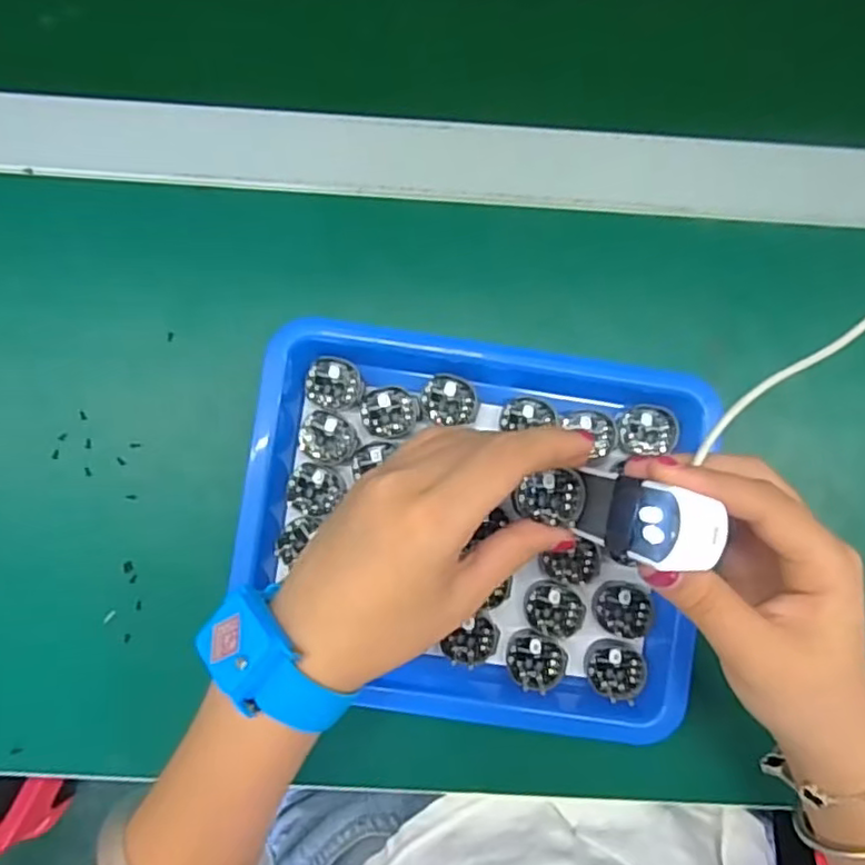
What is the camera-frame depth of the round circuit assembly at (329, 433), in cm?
33.7
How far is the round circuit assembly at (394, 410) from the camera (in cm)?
33.7
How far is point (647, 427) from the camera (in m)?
0.34
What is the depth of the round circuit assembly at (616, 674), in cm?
33.6
